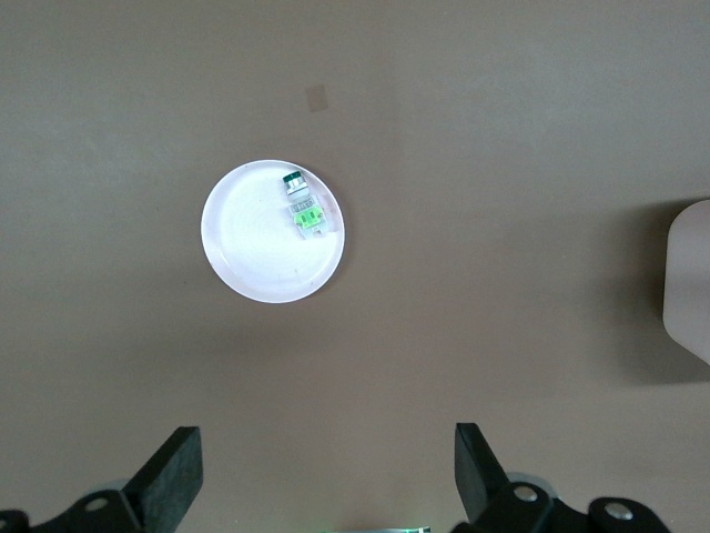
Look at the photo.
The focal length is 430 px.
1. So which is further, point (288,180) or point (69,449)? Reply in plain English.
Between point (288,180) and point (69,449), the object deeper in the scene is point (69,449).
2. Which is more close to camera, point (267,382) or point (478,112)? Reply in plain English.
Comparing point (267,382) and point (478,112), the smaller distance from the camera belongs to point (478,112).
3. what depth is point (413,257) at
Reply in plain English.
The scene depth at point (413,257) is 574 millimetres.
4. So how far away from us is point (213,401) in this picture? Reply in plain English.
In this image, the depth of point (213,401) is roughly 626 millimetres.
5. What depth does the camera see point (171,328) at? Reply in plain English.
From the lens, point (171,328) is about 603 millimetres away.
